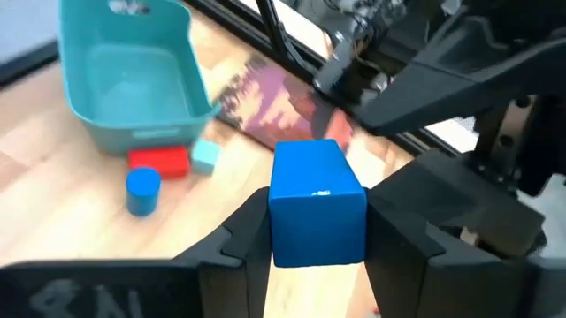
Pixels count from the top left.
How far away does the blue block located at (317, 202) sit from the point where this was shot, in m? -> about 0.085 m
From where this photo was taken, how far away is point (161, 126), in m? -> about 0.285 m
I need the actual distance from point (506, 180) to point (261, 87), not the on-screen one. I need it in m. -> about 0.373 m
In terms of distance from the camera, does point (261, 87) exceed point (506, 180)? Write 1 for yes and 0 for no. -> 1
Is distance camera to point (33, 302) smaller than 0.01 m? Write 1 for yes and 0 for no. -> 0
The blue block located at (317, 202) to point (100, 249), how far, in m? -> about 0.276 m
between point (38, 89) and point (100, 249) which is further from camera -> point (38, 89)
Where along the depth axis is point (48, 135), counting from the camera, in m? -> about 0.308 m
